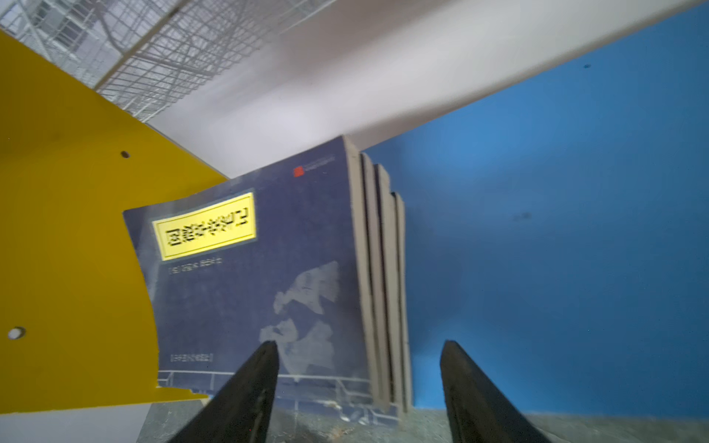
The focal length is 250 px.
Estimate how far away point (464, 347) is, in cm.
14.2
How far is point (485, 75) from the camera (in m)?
0.320
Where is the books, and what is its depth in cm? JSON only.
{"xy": [249, 288], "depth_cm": 15.5}
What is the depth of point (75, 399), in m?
0.152
